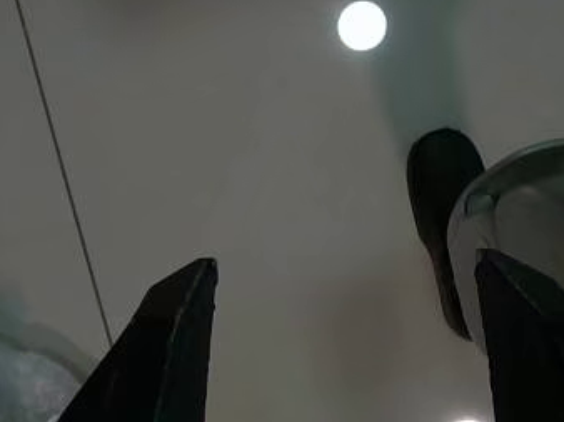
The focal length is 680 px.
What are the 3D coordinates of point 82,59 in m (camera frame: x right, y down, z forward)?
(-0.191, -0.145, 0.650)

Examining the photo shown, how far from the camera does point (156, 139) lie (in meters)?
0.653

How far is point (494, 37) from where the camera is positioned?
59.8 centimetres

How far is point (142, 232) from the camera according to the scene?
664mm

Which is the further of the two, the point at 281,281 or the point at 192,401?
the point at 281,281

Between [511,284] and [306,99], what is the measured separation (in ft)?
1.770

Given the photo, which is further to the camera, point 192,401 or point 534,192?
point 534,192

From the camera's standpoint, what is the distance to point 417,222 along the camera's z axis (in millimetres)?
629

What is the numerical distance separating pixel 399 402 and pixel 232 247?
0.718ft

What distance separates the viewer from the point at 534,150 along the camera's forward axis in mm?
242

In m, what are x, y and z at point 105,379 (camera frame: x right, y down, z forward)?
(-0.021, 0.020, 0.082)

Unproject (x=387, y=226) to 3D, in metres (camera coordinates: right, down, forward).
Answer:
(0.098, 0.014, 0.633)

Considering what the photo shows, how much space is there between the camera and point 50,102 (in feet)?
2.168

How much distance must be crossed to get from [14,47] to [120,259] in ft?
0.741

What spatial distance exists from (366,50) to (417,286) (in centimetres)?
22.2

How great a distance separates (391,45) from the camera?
0.609 metres

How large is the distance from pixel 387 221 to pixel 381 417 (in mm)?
193

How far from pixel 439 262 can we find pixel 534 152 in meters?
0.385

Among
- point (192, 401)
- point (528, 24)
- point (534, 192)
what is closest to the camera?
point (192, 401)

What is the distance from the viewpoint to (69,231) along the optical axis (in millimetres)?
658

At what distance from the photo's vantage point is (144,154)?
0.656 metres

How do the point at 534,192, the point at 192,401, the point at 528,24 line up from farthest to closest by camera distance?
the point at 528,24
the point at 534,192
the point at 192,401

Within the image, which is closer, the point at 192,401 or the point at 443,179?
the point at 192,401
